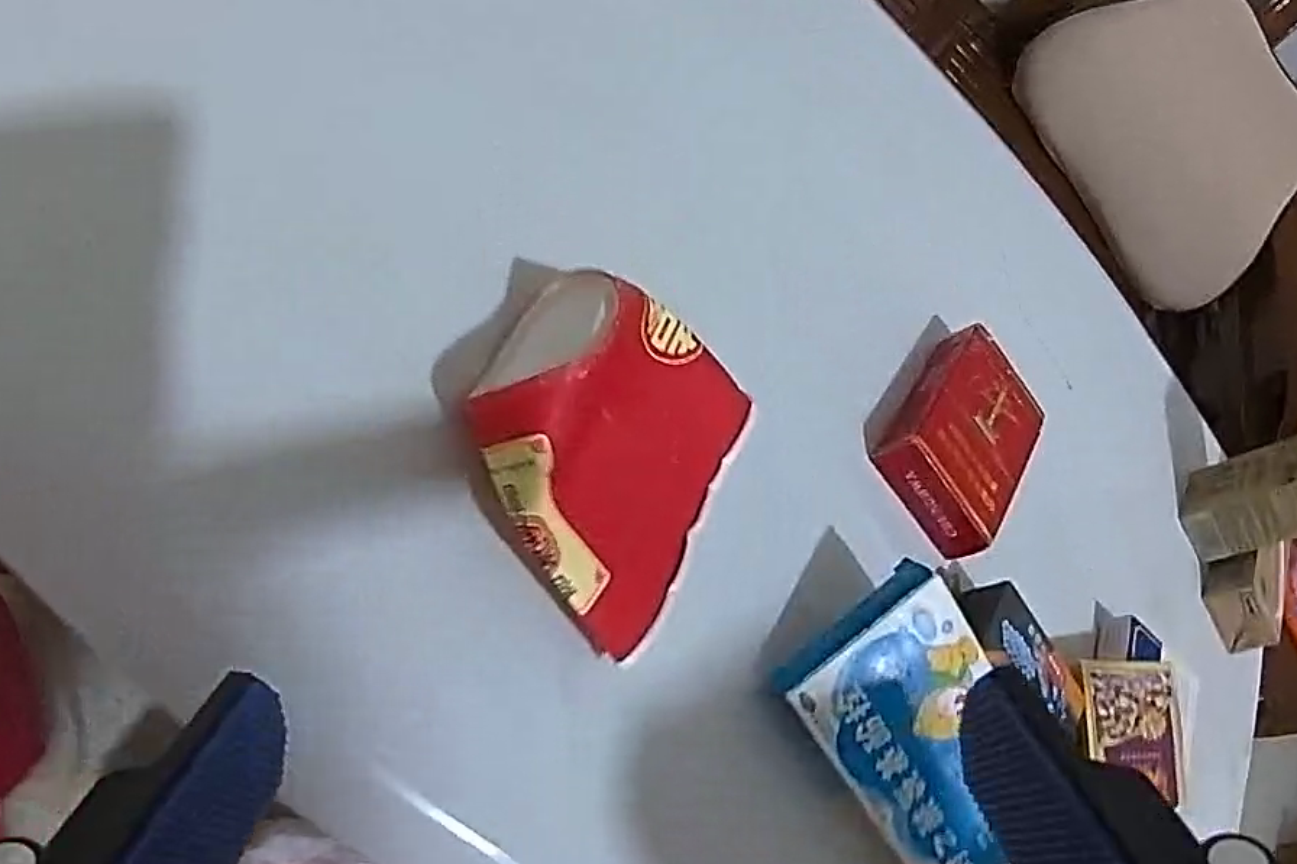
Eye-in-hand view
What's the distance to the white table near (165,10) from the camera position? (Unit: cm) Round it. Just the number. 23
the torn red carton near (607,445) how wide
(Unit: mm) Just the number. 87
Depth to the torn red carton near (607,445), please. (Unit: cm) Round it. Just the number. 24
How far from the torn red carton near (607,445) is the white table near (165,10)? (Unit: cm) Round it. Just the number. 19
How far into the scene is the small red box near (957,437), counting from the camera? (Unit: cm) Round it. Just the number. 32
